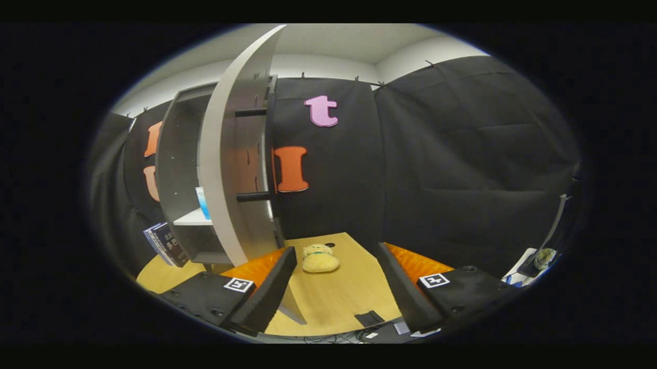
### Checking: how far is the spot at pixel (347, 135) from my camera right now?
Roughly 108.1 centimeters.

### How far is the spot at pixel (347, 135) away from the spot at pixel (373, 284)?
Looks like 97.1 centimeters.

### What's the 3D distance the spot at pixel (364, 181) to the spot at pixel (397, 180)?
Around 23.0 centimeters, point to point.

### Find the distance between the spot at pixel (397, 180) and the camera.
About 108.7 centimeters from the camera.

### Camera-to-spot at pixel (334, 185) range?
About 107.7 centimeters from the camera.

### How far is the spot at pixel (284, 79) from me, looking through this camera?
96.5 centimeters, roughly.

